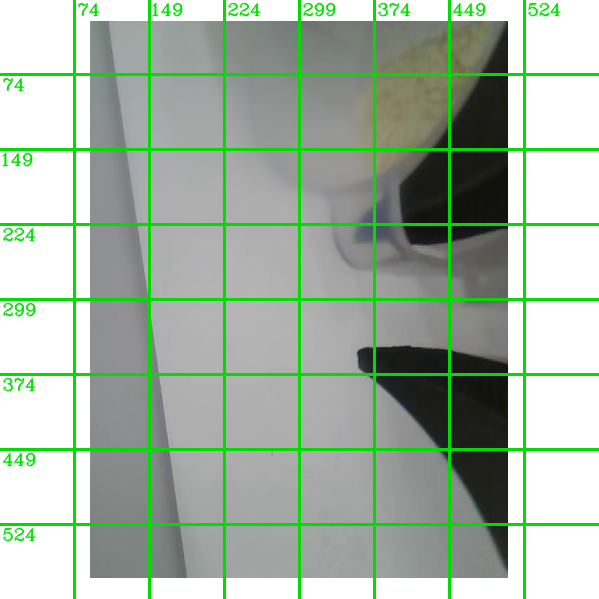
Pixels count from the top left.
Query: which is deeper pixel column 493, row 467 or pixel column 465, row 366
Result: pixel column 465, row 366
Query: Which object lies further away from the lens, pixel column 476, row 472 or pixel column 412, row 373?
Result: pixel column 412, row 373
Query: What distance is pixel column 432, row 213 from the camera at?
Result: approx. 8.9 cm
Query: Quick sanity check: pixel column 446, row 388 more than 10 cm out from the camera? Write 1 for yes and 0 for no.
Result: 0
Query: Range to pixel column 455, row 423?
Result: approx. 7.5 cm
